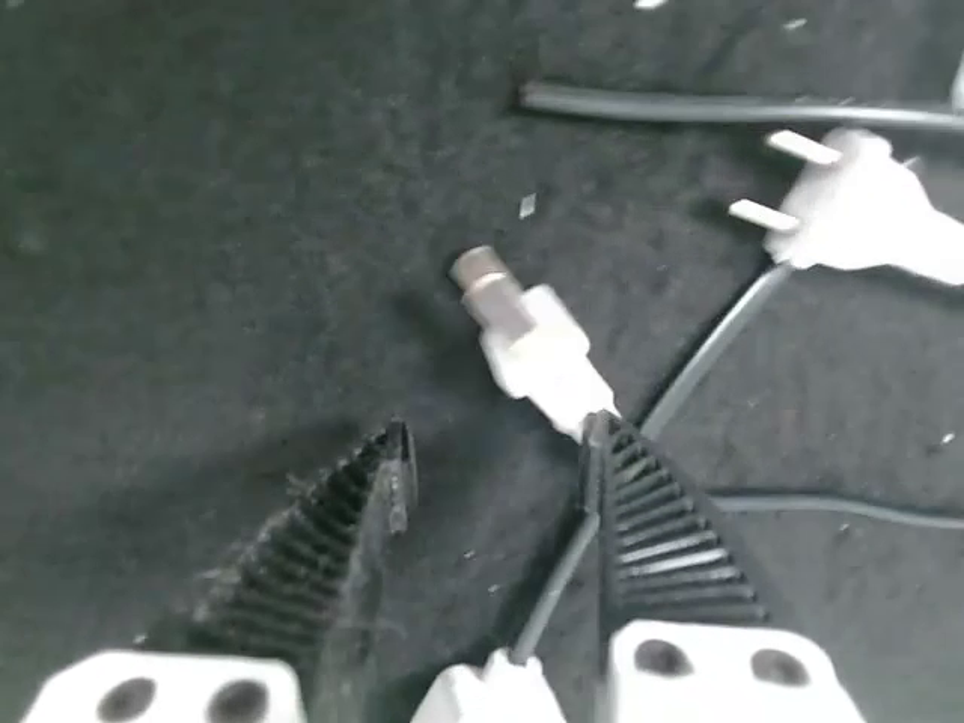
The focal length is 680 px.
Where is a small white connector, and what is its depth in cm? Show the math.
Location: (530, 344)
Opposite edges: (468, 250), (582, 420)
Apparent size = √((582 - 468)² + (420 - 250)²) = 205 px
Real size ≈ 3.8 cm
Depth = focal length · real size / apparent size = 680 · 3.8 / 205 = 12.6 cm
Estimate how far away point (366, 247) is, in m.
0.12
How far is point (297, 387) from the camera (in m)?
0.12
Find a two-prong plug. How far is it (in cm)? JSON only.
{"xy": [859, 211], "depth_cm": 12.0}
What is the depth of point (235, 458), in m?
0.12
